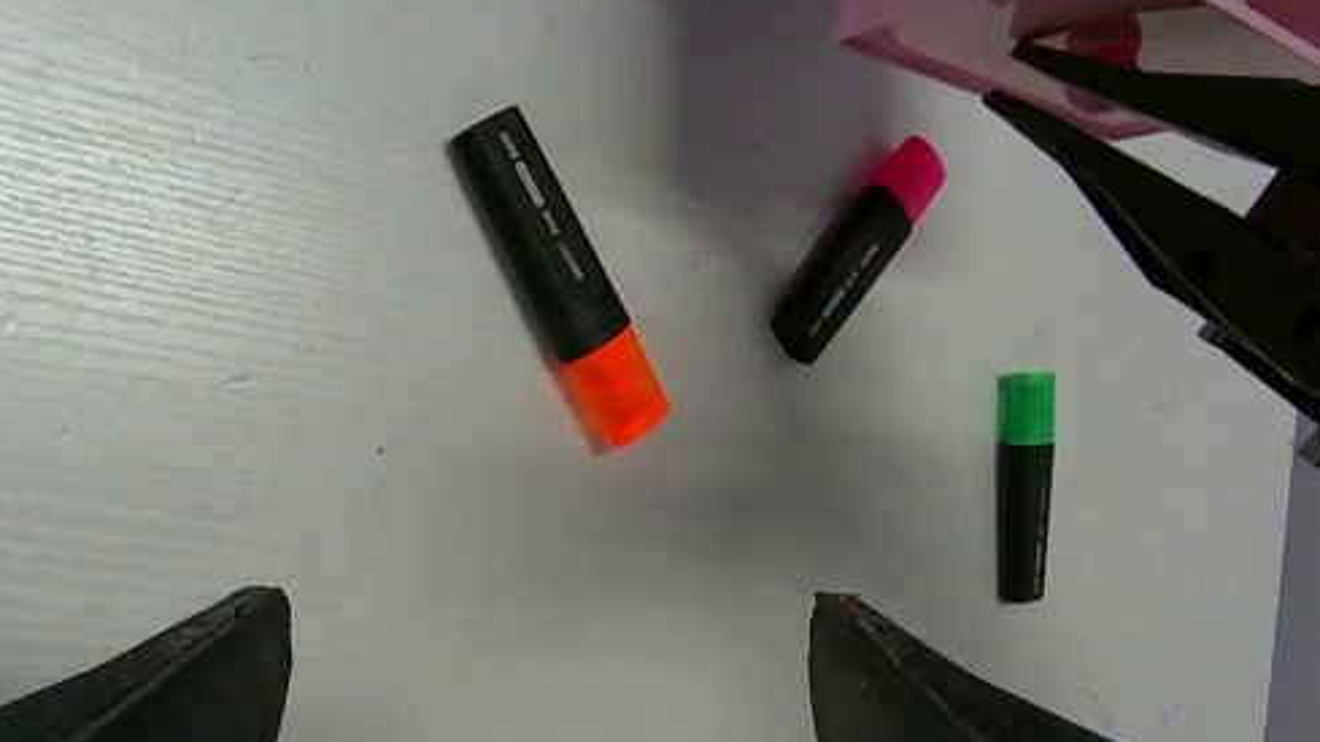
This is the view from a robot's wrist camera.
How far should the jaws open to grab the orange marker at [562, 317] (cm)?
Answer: 2.8
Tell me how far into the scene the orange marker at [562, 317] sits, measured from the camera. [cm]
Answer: 31.7
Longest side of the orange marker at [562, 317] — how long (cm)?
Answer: 10.4
